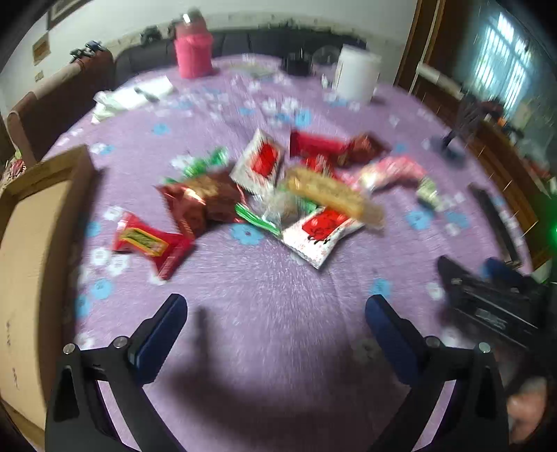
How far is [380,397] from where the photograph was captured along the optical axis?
3.81 inches

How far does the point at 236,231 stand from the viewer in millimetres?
159

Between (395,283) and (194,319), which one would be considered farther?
(395,283)

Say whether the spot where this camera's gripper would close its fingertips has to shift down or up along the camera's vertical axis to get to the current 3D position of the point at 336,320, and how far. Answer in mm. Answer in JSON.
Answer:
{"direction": "down", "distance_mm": 21}

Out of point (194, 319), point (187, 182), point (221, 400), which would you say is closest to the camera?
point (221, 400)

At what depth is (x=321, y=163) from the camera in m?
0.189

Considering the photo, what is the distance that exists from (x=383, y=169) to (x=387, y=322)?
16.2 centimetres

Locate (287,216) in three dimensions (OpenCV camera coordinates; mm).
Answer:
(8, -12, 152)

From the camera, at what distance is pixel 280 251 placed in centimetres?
15.2

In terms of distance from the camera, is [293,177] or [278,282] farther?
[293,177]

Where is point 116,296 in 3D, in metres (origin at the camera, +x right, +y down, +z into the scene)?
(-0.115, 0.045, 0.118)

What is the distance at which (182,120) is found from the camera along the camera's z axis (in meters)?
0.243

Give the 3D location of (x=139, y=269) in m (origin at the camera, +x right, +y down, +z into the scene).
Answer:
(-0.100, 0.026, 0.132)

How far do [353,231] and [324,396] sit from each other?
0.126 metres

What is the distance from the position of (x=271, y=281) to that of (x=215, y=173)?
0.294 feet

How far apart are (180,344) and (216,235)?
82 millimetres

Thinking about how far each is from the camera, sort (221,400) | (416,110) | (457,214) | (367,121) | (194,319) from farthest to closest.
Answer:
(416,110), (367,121), (457,214), (194,319), (221,400)

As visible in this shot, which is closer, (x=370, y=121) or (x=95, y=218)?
(x=95, y=218)

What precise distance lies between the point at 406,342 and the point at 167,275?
14.3cm

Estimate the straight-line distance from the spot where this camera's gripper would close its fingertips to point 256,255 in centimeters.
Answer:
3.0

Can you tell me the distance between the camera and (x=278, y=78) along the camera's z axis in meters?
0.367

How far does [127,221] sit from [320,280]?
0.153 meters

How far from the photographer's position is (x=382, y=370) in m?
0.108

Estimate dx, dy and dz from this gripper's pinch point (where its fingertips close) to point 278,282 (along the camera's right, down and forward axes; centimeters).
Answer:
(0.1, -0.2, 0.9)

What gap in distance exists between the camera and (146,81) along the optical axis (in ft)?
1.199

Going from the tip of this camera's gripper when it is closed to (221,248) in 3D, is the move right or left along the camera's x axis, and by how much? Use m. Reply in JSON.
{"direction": "left", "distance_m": 0.039}

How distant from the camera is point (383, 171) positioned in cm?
18.9
